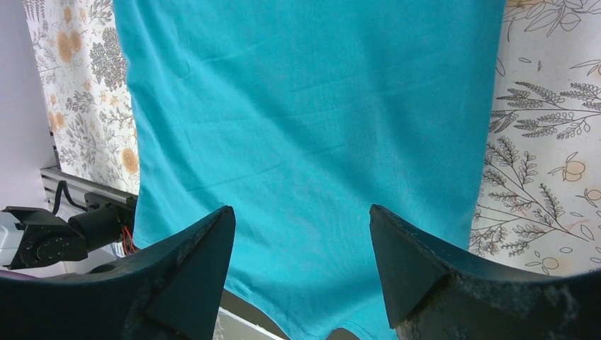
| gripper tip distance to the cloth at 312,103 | 153 millimetres |
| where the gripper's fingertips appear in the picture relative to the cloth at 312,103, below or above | below |
